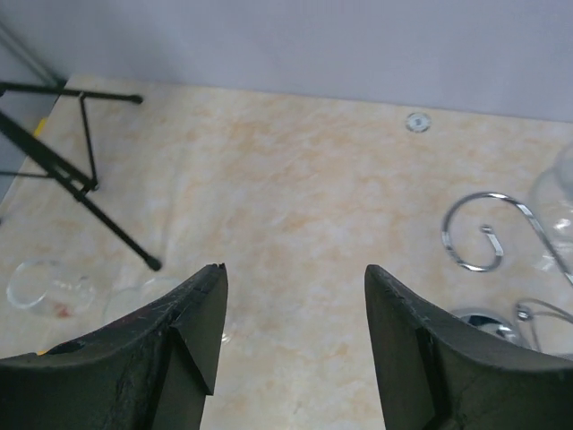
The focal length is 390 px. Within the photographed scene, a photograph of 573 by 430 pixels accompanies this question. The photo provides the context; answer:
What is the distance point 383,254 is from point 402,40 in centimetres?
31.6

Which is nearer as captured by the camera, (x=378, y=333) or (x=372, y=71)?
(x=378, y=333)

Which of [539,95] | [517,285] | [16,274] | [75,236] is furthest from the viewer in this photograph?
[75,236]

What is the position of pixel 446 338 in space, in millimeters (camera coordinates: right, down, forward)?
(33, 25, 77)

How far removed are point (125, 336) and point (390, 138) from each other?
632 mm

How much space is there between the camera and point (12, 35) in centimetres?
75.8

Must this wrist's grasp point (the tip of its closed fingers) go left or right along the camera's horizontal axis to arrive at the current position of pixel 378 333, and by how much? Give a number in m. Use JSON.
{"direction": "right", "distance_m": 0.026}

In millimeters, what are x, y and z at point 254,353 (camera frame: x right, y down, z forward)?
(-45, 199, 557)

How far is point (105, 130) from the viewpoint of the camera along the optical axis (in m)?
0.772

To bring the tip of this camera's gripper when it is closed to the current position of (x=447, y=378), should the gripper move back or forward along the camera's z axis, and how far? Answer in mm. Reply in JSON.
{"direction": "back", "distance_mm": 84}

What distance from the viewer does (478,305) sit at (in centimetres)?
52.8

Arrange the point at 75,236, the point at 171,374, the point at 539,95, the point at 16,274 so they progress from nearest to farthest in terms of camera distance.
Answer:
1. the point at 171,374
2. the point at 16,274
3. the point at 539,95
4. the point at 75,236

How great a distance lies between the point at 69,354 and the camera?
0.068 metres

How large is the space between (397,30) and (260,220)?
1.153ft

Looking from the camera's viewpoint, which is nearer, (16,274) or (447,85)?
(16,274)

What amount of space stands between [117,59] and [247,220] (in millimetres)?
428

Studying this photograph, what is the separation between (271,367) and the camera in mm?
545

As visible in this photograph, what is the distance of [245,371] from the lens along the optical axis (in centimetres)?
54.9

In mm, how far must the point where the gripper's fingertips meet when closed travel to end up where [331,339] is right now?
430

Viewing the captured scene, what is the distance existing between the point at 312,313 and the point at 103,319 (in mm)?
331

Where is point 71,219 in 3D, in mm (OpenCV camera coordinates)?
(-383, 7, 703)

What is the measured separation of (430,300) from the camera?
0.542 m

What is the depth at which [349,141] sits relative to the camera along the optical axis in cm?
66.7

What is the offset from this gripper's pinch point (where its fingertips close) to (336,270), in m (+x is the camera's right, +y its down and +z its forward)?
(0.073, 0.062, 0.434)

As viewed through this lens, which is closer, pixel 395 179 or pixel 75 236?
pixel 395 179

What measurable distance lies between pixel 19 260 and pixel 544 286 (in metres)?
0.843

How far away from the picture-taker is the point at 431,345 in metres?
0.075
